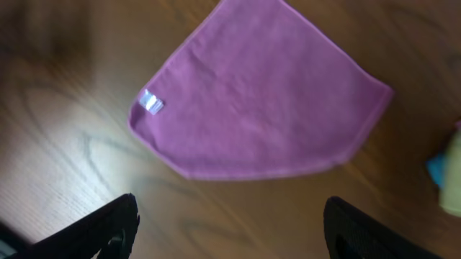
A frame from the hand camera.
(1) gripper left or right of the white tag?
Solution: Right
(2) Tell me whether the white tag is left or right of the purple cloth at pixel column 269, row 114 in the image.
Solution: Left
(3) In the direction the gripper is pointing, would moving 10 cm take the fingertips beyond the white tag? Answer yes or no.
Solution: No
